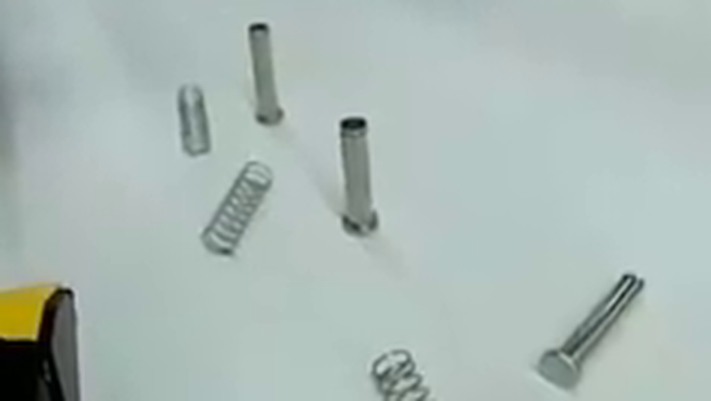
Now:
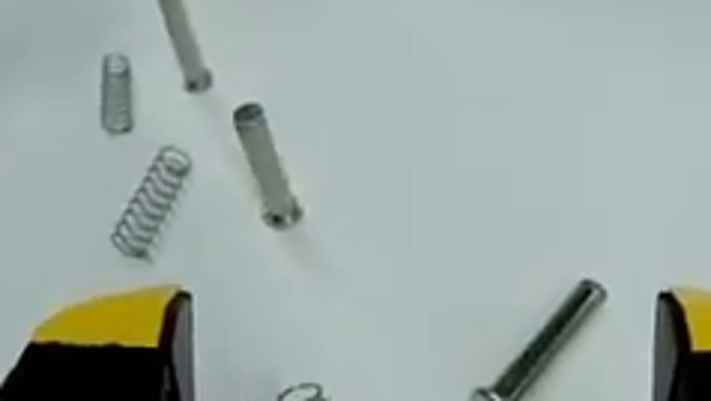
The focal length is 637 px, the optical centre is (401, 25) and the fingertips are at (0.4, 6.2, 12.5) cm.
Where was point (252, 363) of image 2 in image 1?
[343, 339]
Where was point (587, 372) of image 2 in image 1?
[630, 346]
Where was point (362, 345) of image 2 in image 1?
[441, 325]
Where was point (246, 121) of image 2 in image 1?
[350, 131]
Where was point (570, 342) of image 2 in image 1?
[614, 323]
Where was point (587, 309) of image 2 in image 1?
[629, 297]
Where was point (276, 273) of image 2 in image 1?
[358, 269]
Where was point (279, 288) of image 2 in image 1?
[361, 281]
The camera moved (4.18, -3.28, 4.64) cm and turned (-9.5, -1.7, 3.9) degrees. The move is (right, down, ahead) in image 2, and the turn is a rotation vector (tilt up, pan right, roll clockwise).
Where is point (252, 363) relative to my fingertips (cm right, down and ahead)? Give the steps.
In image 1: (343, 339)
Lens distortion: too large to triangulate
Depth by eye ≈ 19.1 cm
Right of the camera ≈ -5.1 cm
Down from the camera ≈ 11.5 cm
From the fingertips = (right, down, depth) - fingertips = (-5.1, 11.5, 19.1) - (0.4, 6.2, 12.5) = (-5.5, 5.3, 6.6) cm
Would the fingertips close on that exact spot? no
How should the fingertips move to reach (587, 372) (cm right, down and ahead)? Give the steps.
In image 1: (630, 346)
Lens distortion: significant, but it mostly cancels in the depth
With the camera's turn undone = (630, 346) rotated by (9.5, 1.7, -3.9) degrees = (653, 210)
Parallax in y = 210 - 372 = -162 px
Pixels from centre = 210 - 25 = 185 px
Depth = (focal length × move down - pixels from centre × move ahead) / parallax = (637 × (-3.28) - 185 × 4.64) / (-162) = (-2089.36 - 858.4) / (-162) = -2947.76 / (-162) = 18.2 cm
Right of the camera ≈ 6.1 cm
Down from the camera ≈ 11.5 cm
From the fingertips = (right, down, depth) - fingertips = (6.1, 11.5, 18.2) - (0.4, 6.2, 12.5) = (5.7, 5.3, 5.7) cm
Would the fingertips close on that exact spot? no
